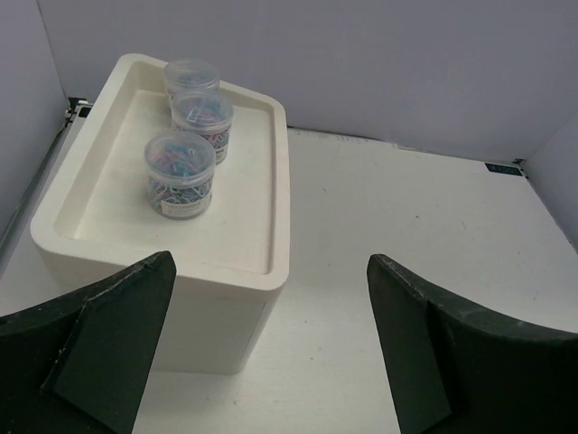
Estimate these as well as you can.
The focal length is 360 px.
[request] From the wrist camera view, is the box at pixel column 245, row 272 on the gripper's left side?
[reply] yes
